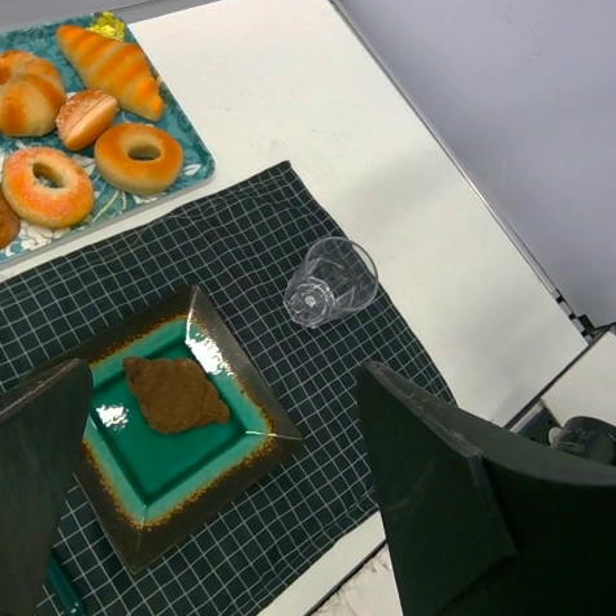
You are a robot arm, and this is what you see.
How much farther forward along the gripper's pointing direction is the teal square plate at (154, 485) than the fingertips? 9.6 cm
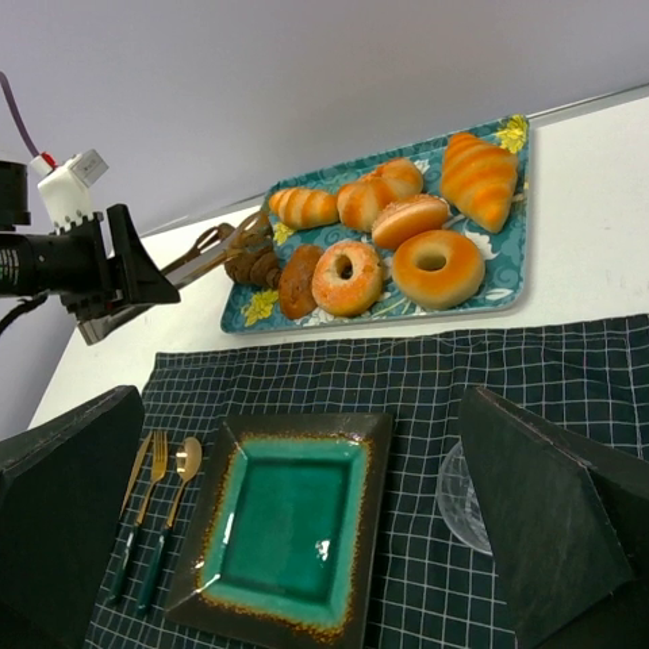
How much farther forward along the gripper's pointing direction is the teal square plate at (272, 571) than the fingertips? 6.2 cm
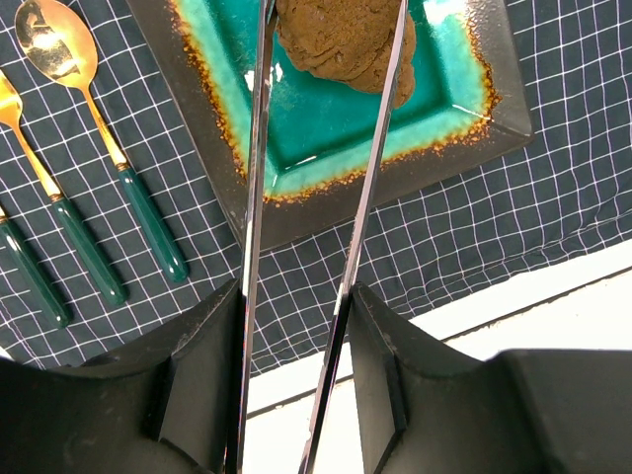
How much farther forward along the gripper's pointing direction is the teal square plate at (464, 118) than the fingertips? 14.3 cm
